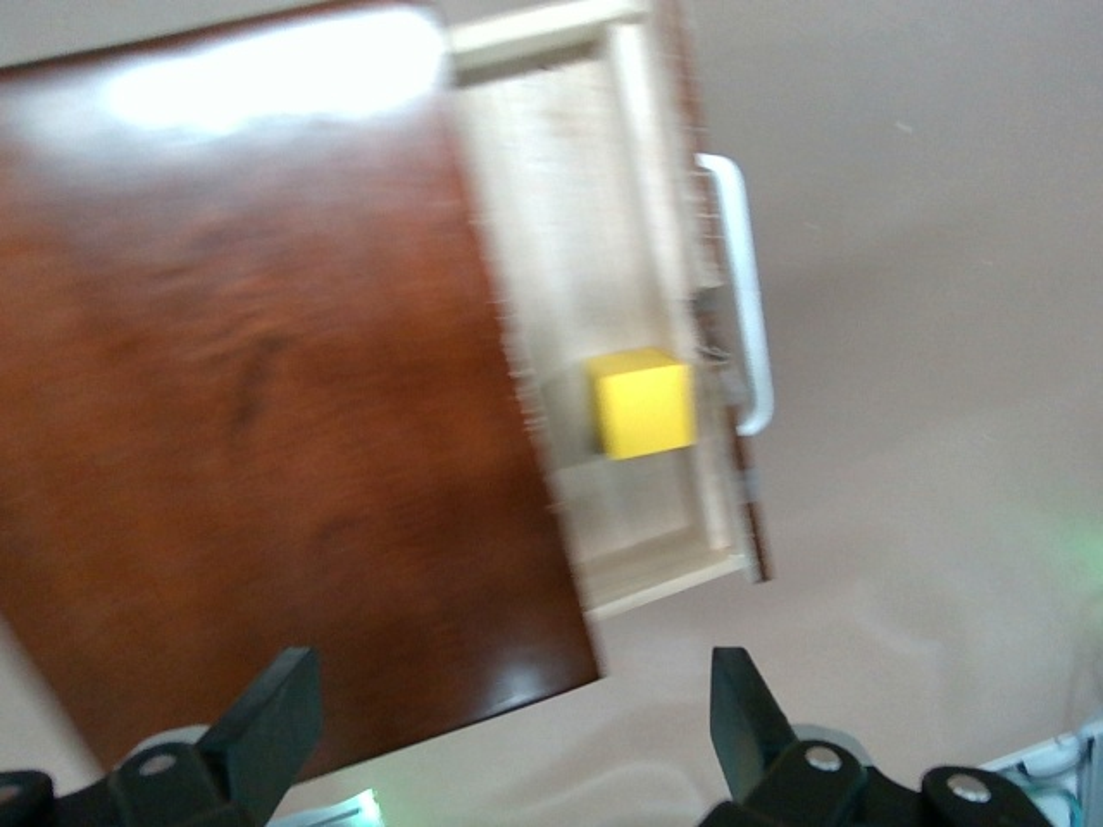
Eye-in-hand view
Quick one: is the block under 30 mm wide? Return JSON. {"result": false}
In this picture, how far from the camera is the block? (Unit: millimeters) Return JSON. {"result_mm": 373}
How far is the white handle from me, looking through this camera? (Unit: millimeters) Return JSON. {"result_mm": 518}
